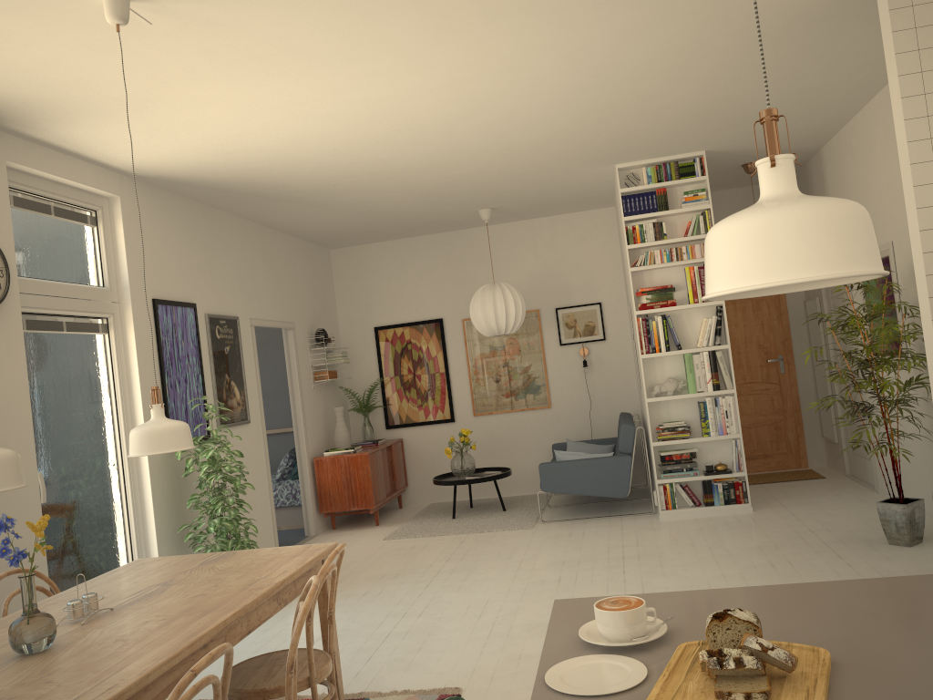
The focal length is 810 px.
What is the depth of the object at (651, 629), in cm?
145.1
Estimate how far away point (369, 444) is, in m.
8.393
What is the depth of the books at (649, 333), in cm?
664.0
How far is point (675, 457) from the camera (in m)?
6.563
